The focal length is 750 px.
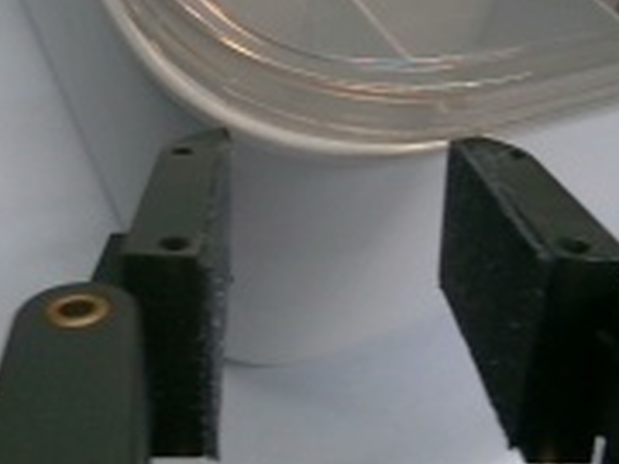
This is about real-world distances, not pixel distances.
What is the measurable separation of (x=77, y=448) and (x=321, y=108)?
58mm

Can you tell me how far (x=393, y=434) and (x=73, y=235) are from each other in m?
0.09

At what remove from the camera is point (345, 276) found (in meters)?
0.14

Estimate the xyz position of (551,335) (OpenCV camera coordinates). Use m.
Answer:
(0.025, 0.011, 0.080)

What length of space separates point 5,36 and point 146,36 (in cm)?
15.1

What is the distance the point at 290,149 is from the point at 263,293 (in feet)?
0.15

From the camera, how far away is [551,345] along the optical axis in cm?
8.1

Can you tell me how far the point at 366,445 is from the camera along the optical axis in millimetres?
164

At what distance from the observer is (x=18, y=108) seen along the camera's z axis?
210 millimetres

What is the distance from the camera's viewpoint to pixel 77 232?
0.19m

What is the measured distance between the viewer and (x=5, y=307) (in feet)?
0.56

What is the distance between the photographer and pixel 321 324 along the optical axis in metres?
0.16

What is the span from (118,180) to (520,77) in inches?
3.85

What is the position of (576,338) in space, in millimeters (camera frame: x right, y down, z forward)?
(27, 11, 80)

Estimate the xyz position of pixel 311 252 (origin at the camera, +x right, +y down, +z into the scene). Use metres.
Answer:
(0.000, 0.003, 0.123)

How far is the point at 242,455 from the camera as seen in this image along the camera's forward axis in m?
0.16

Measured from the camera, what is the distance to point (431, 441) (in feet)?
0.55
